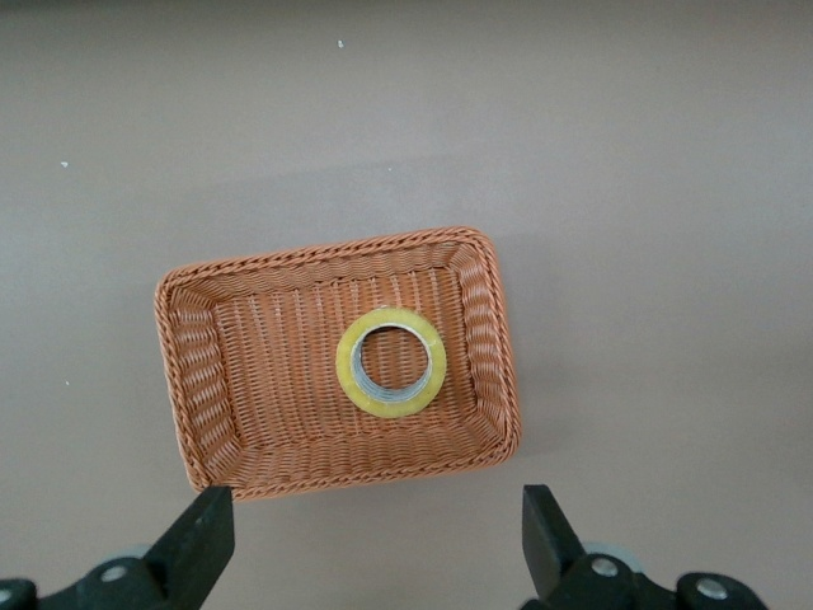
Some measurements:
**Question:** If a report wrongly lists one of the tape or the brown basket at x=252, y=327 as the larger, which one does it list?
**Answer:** the tape

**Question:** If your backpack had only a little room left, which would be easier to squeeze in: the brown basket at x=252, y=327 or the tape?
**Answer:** the tape

